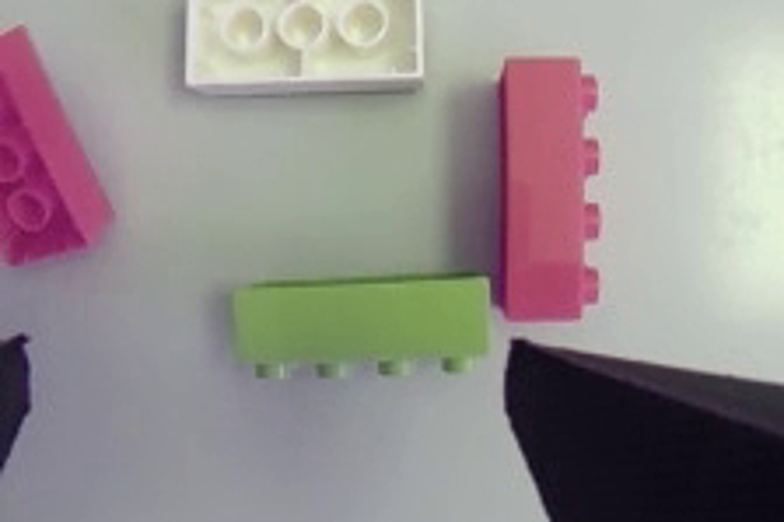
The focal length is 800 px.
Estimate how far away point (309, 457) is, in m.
0.22
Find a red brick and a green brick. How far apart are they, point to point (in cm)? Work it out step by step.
Red brick: pixel (547, 187), depth ≈ 18.1 cm
Green brick: pixel (362, 317), depth ≈ 18.8 cm
Gap across the image ≈ 5.3 cm
Depth gap = 18.8 - 18.1 = 0.7 cm
Total distance = √(gap across the image² + depth gap²) = √(5.3² + 0.7²) = 5.3 cm
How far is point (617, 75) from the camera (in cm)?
20.8
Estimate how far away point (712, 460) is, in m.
0.06
